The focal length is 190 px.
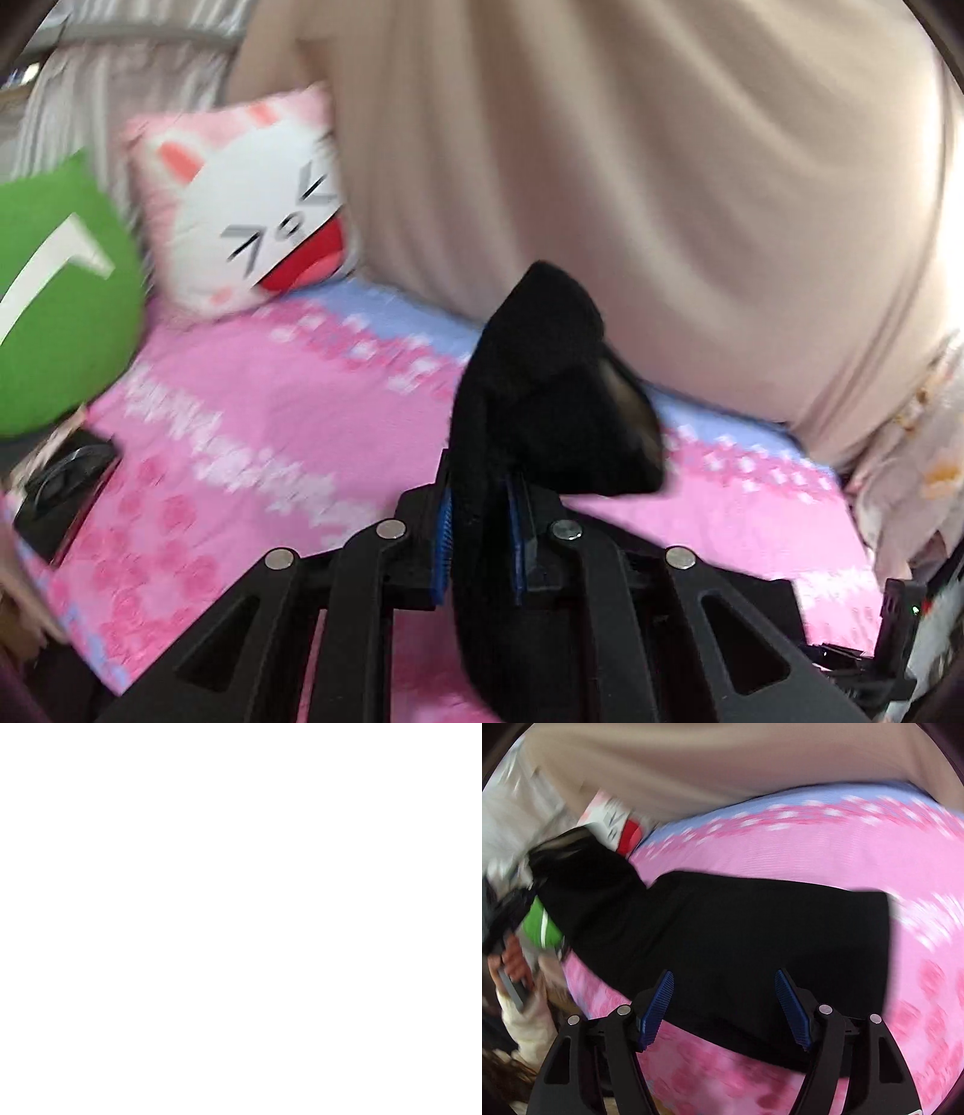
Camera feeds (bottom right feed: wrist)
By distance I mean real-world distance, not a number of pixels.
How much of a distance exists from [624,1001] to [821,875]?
12.79 inches

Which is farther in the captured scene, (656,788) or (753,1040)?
(656,788)

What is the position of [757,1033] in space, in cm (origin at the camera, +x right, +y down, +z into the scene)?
(2.7, 8.9, 13.3)

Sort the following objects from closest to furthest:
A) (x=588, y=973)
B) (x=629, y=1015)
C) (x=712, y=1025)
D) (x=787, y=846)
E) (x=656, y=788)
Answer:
(x=629, y=1015) → (x=712, y=1025) → (x=787, y=846) → (x=588, y=973) → (x=656, y=788)

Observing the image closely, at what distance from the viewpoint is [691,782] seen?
437 mm

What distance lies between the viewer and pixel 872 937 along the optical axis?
5.15 inches

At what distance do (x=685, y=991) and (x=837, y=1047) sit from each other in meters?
0.161

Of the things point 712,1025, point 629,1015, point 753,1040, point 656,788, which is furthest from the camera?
point 656,788

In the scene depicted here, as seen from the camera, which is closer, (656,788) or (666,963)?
(666,963)

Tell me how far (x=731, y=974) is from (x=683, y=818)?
0.680 meters

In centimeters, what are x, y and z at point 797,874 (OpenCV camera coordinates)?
(10.0, -7.0, 23.3)

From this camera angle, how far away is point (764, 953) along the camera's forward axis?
0.166 meters

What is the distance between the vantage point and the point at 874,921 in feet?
0.451

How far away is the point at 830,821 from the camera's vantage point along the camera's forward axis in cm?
26.7

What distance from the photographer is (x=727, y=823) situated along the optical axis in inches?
17.26

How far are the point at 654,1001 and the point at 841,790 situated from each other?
0.545m

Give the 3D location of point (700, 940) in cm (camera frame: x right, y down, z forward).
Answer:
(-2.6, 1.6, 20.7)

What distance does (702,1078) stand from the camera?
0.131 metres

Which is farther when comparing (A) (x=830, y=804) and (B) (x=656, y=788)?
(B) (x=656, y=788)

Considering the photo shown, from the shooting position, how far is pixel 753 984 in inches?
6.14

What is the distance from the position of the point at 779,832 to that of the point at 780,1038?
1.086 ft

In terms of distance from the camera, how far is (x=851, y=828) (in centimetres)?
23.3

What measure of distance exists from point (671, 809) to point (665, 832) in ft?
0.355
